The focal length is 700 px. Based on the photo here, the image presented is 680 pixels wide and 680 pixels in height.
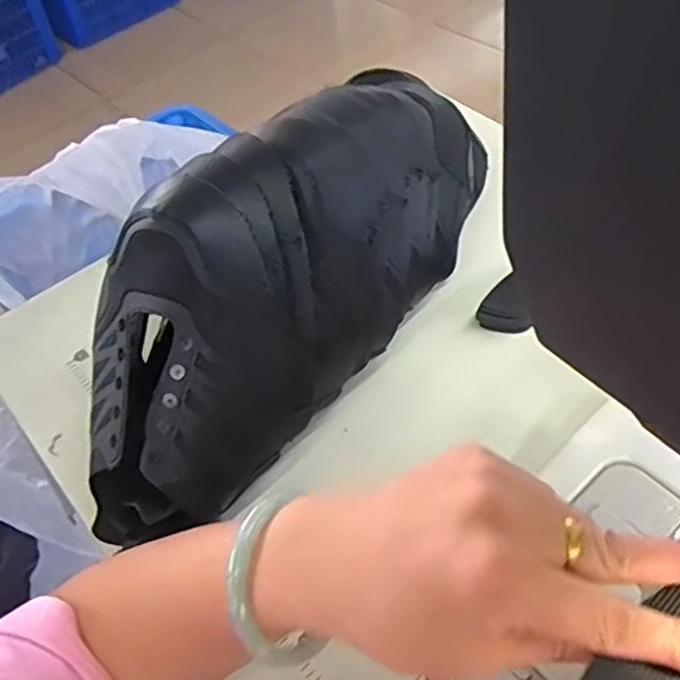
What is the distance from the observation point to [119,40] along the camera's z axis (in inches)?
100.47

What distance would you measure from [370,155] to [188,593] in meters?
0.298

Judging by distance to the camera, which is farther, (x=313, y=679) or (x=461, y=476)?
(x=313, y=679)

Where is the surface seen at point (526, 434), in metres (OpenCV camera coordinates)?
(0.133, 0.067, 0.497)

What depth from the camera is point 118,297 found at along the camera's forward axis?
42.6cm

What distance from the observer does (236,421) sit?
42.2 cm

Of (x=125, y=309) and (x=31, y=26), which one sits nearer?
(x=125, y=309)

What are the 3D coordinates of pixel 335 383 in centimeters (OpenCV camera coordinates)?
(-0.3, 2.9, 46.5)

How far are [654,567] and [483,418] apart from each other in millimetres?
275

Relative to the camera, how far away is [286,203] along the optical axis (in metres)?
0.422

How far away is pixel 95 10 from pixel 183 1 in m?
0.332

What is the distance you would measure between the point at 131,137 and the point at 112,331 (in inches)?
23.09

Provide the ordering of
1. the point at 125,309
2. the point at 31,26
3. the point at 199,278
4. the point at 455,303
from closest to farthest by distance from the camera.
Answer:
1. the point at 199,278
2. the point at 125,309
3. the point at 455,303
4. the point at 31,26

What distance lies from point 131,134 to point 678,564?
879 millimetres

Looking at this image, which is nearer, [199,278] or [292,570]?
[292,570]

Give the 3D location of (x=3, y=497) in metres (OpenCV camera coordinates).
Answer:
(-0.338, 0.158, 0.701)

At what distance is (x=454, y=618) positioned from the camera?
225 mm

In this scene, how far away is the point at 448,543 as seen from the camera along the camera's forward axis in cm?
22.7

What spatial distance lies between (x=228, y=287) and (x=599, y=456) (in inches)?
10.29

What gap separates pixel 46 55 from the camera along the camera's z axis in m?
2.542

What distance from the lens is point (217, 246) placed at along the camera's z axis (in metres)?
0.392

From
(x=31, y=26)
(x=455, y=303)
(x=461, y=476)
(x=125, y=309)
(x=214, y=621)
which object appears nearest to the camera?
(x=461, y=476)

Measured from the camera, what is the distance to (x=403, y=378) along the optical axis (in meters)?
0.536
